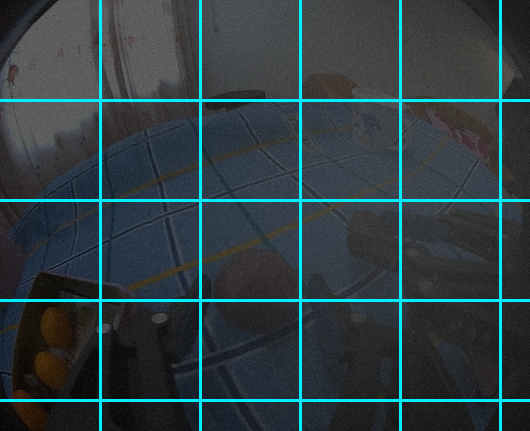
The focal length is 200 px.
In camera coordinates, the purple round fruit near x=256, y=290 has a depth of 10cm.
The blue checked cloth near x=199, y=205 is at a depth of 21cm.
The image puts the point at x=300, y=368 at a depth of 10cm.
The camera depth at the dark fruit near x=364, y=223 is 12cm.
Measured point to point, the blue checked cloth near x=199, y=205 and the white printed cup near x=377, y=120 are 29cm apart.
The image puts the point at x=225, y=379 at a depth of 10cm.
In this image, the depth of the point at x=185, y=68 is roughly 149cm.
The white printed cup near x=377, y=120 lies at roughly 24cm from the camera.
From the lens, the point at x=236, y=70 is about 176cm away.
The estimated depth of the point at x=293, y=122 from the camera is 30cm.
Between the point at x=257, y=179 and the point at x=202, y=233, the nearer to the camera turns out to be the point at x=202, y=233.
